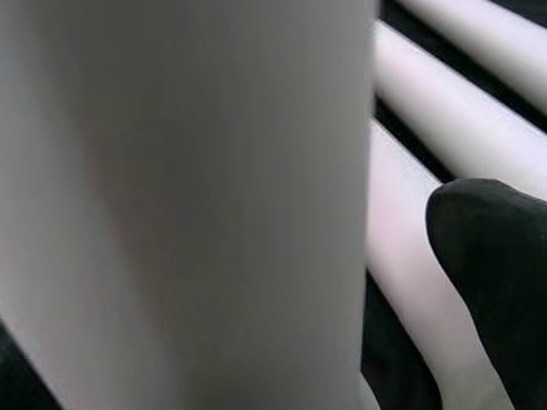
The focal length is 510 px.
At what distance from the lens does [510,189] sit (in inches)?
3.65

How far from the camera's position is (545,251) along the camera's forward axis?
72 millimetres

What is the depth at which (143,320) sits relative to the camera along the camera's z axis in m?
0.061

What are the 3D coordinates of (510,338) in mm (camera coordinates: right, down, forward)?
(34, 19, 75)

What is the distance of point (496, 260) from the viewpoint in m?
0.080

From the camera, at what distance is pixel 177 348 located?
0.064m

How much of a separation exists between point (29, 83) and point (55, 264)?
0.069 ft

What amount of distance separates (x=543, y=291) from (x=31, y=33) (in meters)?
0.070

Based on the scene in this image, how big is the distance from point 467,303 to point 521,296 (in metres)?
0.018

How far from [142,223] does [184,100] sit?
14 mm

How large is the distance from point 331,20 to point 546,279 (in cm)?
4.7

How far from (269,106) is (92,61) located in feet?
0.058

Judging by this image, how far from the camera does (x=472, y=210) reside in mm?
88

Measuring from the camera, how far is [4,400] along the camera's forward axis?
0.063m

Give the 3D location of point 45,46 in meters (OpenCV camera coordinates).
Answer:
(-0.020, -0.014, 0.043)

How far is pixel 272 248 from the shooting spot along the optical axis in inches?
2.35

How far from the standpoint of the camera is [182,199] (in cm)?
5.3

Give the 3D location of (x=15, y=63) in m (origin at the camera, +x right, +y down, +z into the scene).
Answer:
(-0.023, -0.013, 0.044)
